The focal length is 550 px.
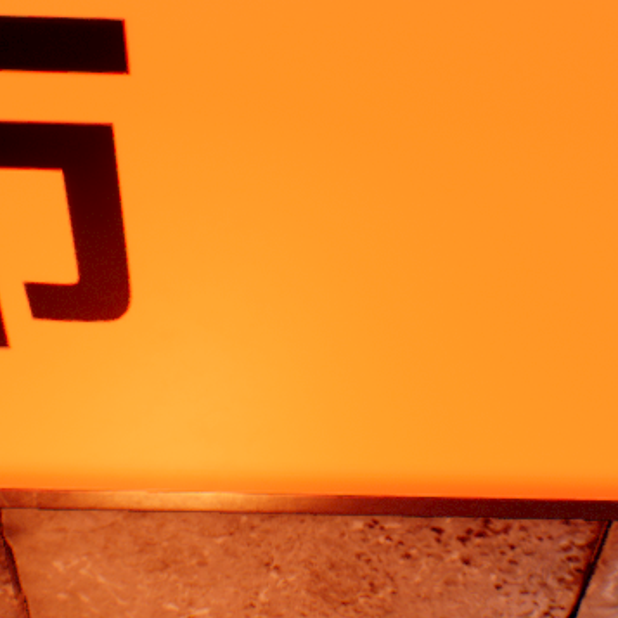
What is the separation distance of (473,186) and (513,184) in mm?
85

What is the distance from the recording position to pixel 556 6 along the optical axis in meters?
1.00

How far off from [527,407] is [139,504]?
1107 millimetres

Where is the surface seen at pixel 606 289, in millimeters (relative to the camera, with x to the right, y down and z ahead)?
(693, -52, 1314)

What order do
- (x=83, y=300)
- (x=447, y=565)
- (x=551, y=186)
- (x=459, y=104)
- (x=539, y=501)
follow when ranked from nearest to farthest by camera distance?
1. (x=459, y=104)
2. (x=551, y=186)
3. (x=83, y=300)
4. (x=539, y=501)
5. (x=447, y=565)

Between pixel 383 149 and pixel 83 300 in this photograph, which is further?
pixel 83 300

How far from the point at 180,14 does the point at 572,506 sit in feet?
5.39

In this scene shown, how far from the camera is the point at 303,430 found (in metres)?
1.51

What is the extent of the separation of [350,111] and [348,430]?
2.74 ft

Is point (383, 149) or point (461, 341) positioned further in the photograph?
point (461, 341)

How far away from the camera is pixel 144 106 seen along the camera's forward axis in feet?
3.51

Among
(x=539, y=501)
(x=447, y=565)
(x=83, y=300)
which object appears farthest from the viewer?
(x=447, y=565)

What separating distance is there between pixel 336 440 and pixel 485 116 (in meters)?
0.90

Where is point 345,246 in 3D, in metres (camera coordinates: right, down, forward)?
(0.08, -0.15, 1.24)

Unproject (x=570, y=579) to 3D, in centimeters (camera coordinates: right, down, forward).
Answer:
(92, 94, 211)

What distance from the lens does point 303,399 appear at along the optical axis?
146cm

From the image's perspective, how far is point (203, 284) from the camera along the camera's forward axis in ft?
4.20

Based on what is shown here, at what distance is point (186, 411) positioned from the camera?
4.83ft

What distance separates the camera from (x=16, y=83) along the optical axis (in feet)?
3.41

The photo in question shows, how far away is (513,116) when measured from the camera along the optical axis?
1.10m

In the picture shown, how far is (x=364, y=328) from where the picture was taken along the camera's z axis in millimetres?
1353

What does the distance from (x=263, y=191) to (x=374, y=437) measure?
74cm

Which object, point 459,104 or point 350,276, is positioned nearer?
point 459,104
